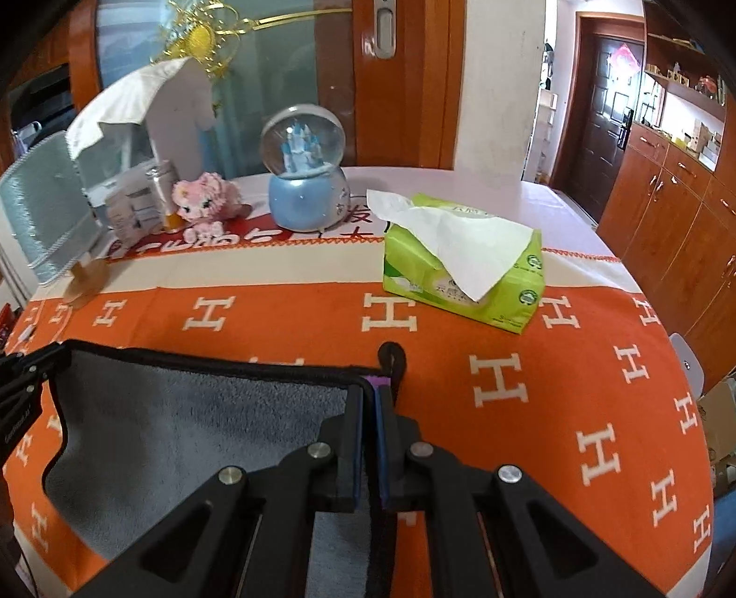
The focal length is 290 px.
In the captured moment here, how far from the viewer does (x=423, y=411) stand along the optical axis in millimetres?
184

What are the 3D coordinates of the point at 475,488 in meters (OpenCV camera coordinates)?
(0.027, 0.047, 0.057)

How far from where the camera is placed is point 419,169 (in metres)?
0.506

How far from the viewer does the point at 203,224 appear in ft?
1.120

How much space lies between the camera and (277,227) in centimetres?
35.8

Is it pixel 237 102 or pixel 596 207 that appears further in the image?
pixel 596 207

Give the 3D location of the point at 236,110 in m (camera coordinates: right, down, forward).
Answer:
(-0.269, -0.398, 0.455)

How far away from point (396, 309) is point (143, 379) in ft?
0.771

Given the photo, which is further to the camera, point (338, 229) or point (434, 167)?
point (434, 167)

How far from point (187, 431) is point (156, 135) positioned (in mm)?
456

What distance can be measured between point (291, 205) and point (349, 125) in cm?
29.5

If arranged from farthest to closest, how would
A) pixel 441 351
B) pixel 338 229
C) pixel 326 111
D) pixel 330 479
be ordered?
pixel 338 229 > pixel 326 111 > pixel 441 351 > pixel 330 479

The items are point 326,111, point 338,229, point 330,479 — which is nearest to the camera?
point 330,479

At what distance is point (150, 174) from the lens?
0.991 ft

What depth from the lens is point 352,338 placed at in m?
0.230

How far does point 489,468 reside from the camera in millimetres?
152

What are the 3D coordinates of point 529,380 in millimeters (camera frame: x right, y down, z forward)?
(130, 63, 197)

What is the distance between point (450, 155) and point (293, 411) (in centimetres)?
52.6

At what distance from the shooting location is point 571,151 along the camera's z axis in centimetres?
211.0

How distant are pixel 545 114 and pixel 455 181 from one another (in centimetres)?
256.1

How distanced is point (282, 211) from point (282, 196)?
0.019m

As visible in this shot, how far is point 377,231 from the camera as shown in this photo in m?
0.343

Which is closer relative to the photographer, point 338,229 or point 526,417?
point 526,417
